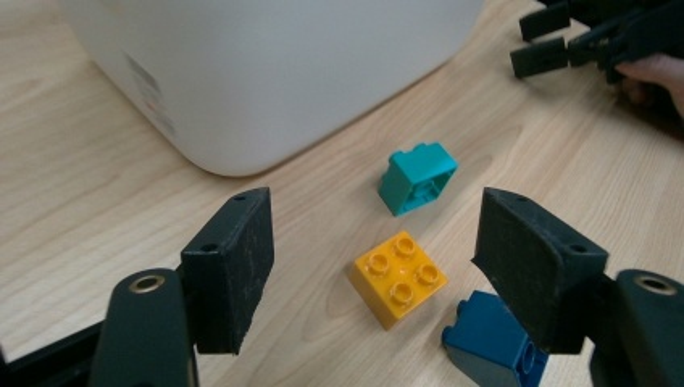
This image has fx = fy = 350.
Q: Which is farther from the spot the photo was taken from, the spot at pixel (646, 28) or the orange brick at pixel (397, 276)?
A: spot at pixel (646, 28)
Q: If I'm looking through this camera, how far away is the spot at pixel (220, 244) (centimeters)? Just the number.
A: 7.2
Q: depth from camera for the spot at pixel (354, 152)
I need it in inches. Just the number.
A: 8.7
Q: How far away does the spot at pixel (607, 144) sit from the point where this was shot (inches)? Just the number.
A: 10.6
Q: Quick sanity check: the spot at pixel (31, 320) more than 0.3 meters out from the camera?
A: No
